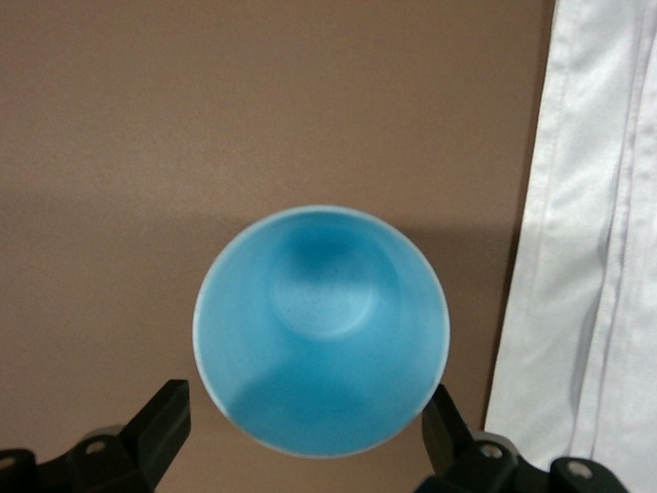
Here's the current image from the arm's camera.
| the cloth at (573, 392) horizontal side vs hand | right |
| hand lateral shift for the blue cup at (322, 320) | right 0.6 cm |
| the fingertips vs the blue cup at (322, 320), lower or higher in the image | lower |
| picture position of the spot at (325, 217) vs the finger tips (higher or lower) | higher |
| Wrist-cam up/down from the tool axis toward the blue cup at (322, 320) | up |
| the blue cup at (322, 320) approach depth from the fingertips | 3.8 cm |
